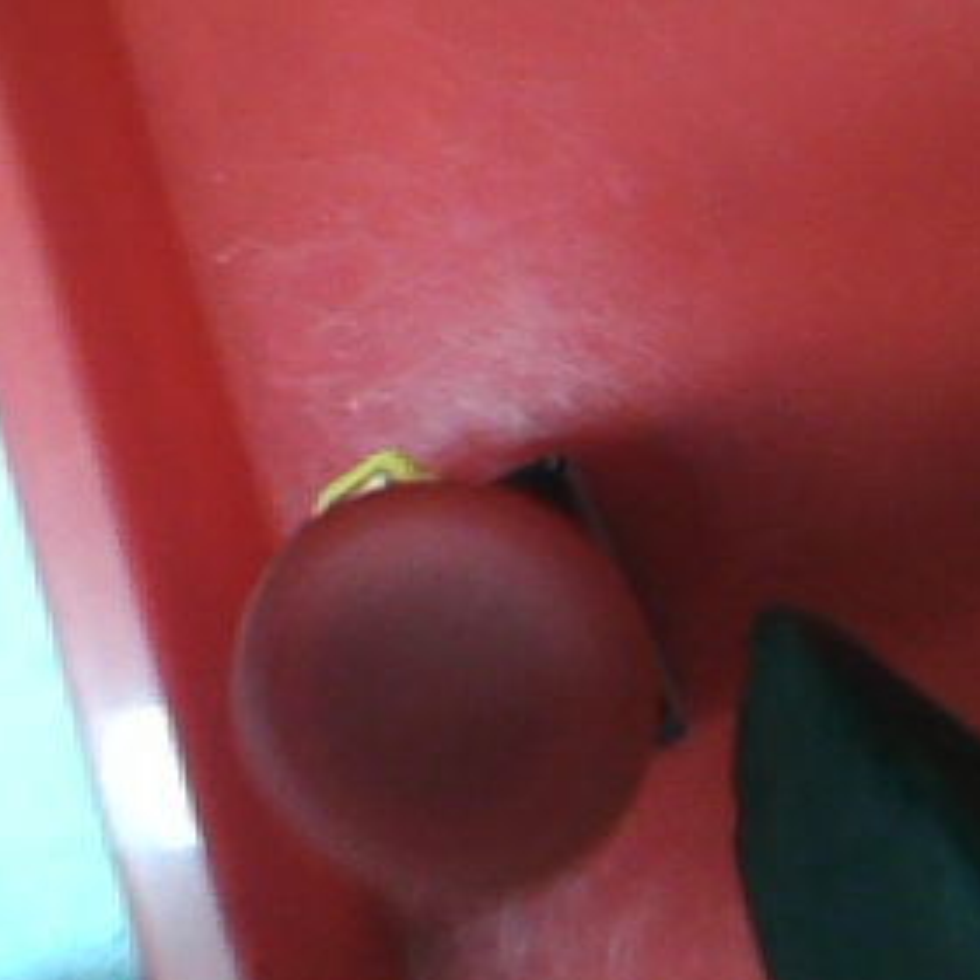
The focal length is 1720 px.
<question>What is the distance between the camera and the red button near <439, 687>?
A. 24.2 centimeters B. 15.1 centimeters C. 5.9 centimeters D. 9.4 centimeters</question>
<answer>B.</answer>
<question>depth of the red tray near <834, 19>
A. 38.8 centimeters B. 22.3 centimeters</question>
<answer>B.</answer>
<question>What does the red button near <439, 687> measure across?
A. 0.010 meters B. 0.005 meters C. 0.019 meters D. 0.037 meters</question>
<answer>D.</answer>
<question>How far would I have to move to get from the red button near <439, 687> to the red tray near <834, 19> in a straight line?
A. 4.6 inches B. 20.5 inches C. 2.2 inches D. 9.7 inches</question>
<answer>A.</answer>
